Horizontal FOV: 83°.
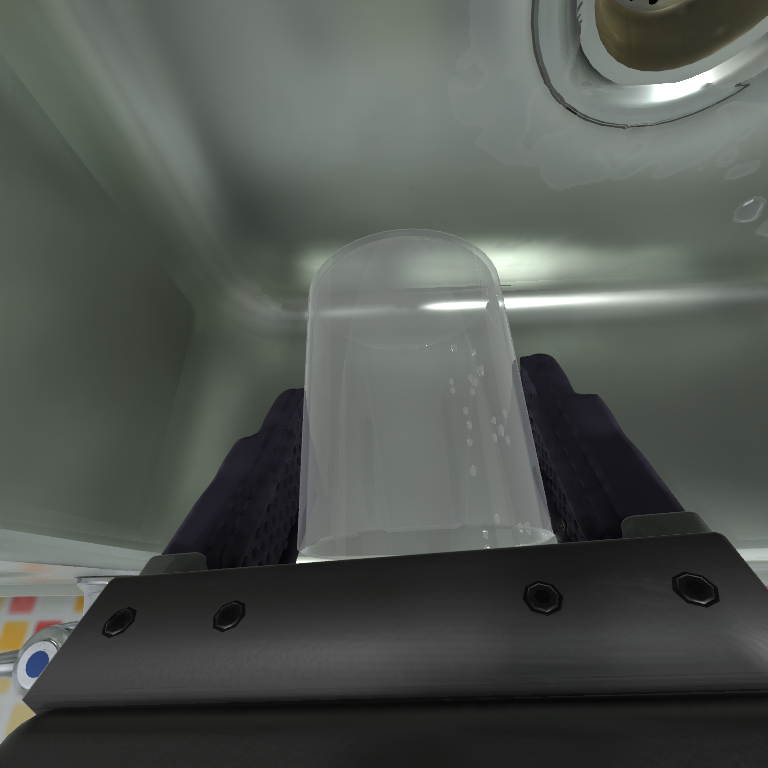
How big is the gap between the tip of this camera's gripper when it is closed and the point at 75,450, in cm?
12.2

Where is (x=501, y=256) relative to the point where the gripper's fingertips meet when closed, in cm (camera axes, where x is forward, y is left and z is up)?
(10.0, -5.7, 8.2)

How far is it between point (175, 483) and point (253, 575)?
17.1 centimetres

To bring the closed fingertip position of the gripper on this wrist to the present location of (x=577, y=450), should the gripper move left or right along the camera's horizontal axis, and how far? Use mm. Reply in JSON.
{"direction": "right", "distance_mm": 31}

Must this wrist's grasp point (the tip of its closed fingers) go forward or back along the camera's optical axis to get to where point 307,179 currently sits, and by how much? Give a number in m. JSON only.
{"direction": "forward", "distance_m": 0.052}

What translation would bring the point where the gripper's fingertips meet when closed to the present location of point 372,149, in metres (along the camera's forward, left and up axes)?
(0.039, 0.016, 0.112)

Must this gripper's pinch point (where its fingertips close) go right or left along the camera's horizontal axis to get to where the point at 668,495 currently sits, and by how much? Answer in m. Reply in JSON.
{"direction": "right", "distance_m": 0.040}

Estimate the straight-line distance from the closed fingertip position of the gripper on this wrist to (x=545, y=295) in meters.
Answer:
0.168

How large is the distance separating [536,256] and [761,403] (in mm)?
157

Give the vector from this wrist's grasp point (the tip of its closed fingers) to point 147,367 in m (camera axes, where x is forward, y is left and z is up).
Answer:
(0.042, 0.117, 0.016)

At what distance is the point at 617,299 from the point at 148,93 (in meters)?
0.270

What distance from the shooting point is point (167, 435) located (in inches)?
8.36

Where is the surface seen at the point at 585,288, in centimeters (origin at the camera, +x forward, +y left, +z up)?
(27.5, -12.7, 6.0)

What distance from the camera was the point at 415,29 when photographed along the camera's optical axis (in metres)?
0.152

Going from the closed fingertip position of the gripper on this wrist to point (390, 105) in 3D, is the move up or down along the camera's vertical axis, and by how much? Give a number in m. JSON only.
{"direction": "up", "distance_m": 0.120}

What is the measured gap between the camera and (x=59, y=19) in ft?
0.452

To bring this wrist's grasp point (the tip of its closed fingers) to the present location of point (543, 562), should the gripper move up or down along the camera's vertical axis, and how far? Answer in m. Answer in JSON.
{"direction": "down", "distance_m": 0.016}

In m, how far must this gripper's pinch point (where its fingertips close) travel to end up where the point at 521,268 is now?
0.152

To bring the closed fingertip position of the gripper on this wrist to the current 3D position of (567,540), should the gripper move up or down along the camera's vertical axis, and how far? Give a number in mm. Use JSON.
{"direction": "down", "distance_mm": 28}

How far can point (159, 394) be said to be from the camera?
0.205 m
